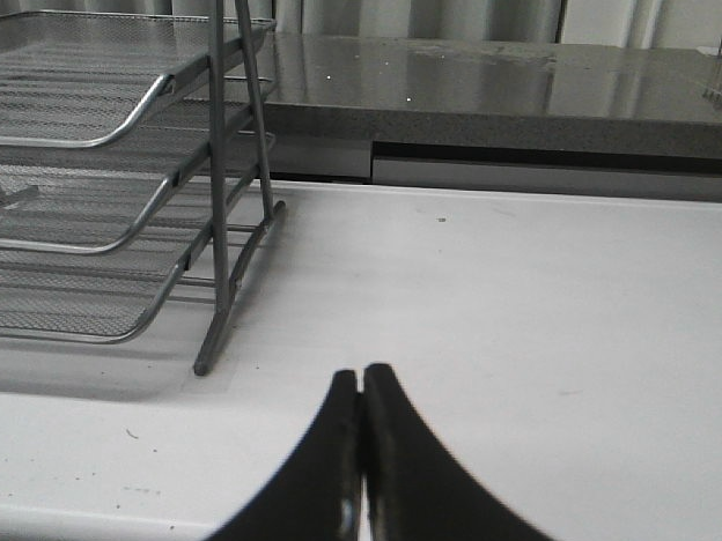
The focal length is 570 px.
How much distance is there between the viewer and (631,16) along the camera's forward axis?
1093 millimetres

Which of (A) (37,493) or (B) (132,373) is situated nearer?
(A) (37,493)

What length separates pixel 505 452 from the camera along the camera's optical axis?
0.34 m

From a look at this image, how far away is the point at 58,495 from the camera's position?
301mm

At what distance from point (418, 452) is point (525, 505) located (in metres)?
0.26

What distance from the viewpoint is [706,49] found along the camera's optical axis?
1101mm

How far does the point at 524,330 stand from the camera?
1.448ft

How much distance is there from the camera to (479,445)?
13.36 inches

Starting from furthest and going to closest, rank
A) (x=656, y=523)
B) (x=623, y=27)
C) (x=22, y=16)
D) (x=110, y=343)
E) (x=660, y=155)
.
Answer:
(x=623, y=27) → (x=660, y=155) → (x=22, y=16) → (x=110, y=343) → (x=656, y=523)

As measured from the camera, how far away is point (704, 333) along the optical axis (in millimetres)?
446

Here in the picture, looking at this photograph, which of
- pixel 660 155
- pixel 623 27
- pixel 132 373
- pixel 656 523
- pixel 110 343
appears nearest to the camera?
pixel 656 523

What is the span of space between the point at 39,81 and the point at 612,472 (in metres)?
0.48

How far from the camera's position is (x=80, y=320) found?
35.9 centimetres

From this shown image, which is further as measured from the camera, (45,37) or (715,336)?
(45,37)

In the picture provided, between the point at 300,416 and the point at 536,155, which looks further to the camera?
the point at 536,155

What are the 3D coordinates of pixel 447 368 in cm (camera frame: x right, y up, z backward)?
(6.0, -6.8, -39.9)

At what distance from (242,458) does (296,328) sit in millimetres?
125

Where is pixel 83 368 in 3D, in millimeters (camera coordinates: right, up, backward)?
(-186, -65, -386)

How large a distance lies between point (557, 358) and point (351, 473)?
36.5 centimetres

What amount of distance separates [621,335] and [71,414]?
38.6 centimetres

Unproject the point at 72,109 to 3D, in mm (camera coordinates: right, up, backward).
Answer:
(-183, 102, -360)

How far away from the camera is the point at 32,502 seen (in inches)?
11.69

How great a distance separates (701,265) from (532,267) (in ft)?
0.53
